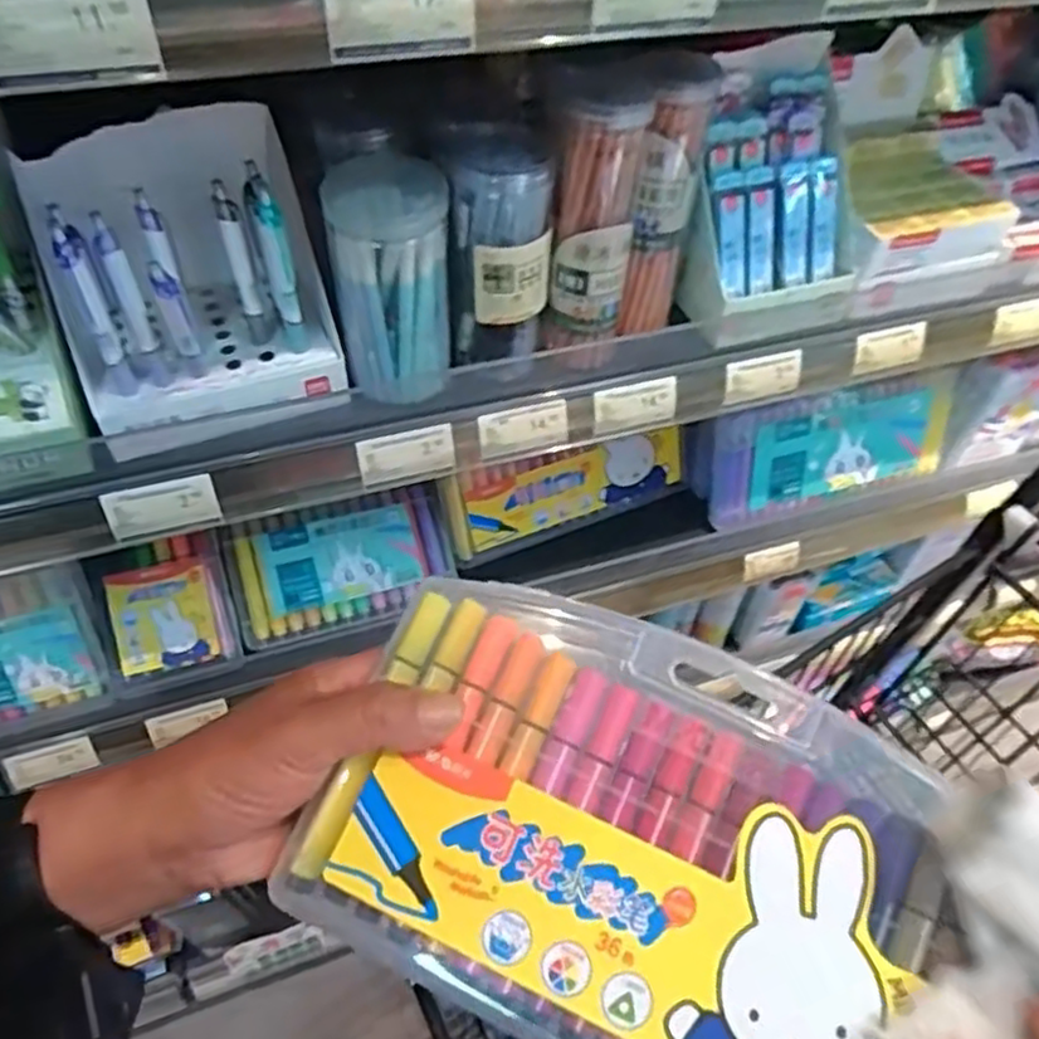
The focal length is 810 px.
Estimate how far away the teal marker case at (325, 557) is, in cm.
74.1
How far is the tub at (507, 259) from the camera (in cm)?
52.3
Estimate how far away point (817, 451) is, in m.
0.817
